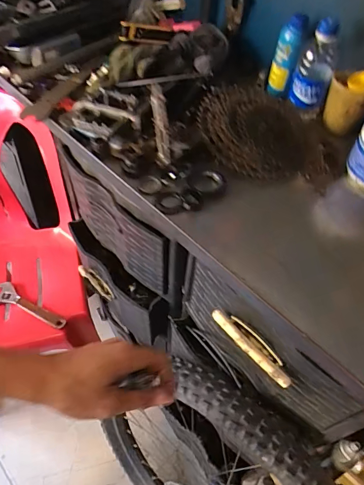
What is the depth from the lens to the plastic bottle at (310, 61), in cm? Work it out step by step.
Edges: (333, 18), (302, 114)
Actual span across the line of sight ≈ 17.1 cm
Span in the image = √((333 − 302)² + (114 − 18)²) = 101 px
Focal length ≈ 360 px
Depth = focal length × actual span / span in the image = 360 × 17.1 / 101 = 61.0 cm
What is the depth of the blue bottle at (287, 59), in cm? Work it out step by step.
Edges: (300, 13), (272, 95)
Actual span across the line of sight ≈ 15.2 cm
Span in the image = √((300 − 272)² + (95 − 13)²) = 87 px
Depth = focal length × actual span / span in the image = 360 × 15.2 / 87 = 62.9 cm
